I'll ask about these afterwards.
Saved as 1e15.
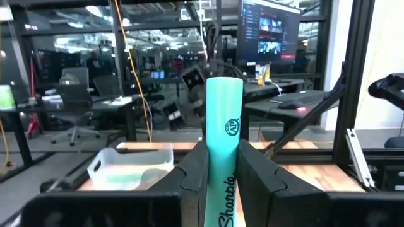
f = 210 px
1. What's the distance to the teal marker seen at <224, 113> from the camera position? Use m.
About 0.10m
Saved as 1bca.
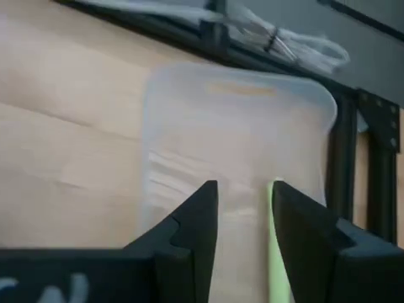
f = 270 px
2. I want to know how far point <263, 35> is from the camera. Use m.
About 0.27m
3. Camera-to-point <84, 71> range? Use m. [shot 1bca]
About 0.24m
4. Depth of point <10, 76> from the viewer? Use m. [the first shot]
About 3.40m
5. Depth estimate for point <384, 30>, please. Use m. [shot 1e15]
About 2.54m
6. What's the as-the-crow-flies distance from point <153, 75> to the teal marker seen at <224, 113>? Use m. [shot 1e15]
About 3.74m
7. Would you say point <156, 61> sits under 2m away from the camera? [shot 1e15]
No
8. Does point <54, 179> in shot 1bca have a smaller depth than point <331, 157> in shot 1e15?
Yes
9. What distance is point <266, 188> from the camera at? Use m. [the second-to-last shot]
About 0.07m
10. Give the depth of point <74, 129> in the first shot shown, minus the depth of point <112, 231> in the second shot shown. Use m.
3.05m
